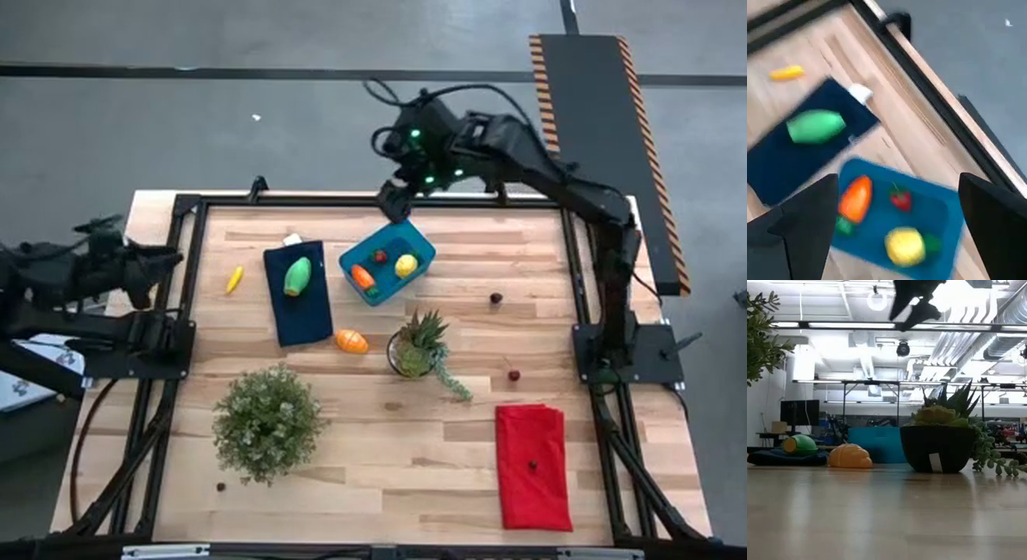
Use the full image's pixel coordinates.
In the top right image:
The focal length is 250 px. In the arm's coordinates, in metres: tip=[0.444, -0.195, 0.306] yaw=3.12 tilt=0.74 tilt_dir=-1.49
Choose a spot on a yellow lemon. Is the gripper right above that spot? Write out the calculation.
Yellow lemon: at (906, 245)
Spot straight below the gripper: (901, 224)
Gap right in the image ≈ 0.005 m
Gap up in the image ≈ -0.031 m
Image right, in the arm's axes = (cos(yaw), sin(yaw)) = (cos(3.12), sin(3.12)) = (-1.000, 0.022)
Image up, in the arm's axes = (-sin(yaw), cos(yaw)) = (-0.022, -1.000)
Move = gap right × image right + gap up × image up = 0.005 × (-1.000, 0.022) + (-0.031) × (-0.022, -1.000) = (-0.004, 0.031) m
Goal = tip + move = (0.444, -0.195) + (-0.004, 0.031) = (0.440, -0.164) m
Distance to move = √((-0.004)² + 0.031²) = 0.031 m
Lined up (within 0.02 m)? 0.031 ≥ 0.02, so no
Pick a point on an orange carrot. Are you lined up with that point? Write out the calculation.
Orange carrot: at (854, 197)
Spot straight below the gripper: (901, 224)
Gap right in the image ≈ -0.070 m
Gap up in the image ≈ 0.035 m
Image right, in the arm's axes = (cos(yaw), sin(yaw)) = (cos(3.12), sin(3.12)) = (-1.000, 0.022)
Image up, in the arm's axes = (-sin(yaw), cos(yaw)) = (-0.022, -1.000)
Move = gap right × image right + gap up × image up = -0.070 × (-1.000, 0.022) + 0.035 × (-0.022, -1.000) = (0.069, -0.037) m
Goal = tip + move = (0.444, -0.195) + (0.069, -0.037) = (0.513, -0.232) m
Distance to move = √(0.069² + (-0.037)²) = 0.078 m
Lined up (within 0.02 m)? 0.078 ≥ 0.02, so no
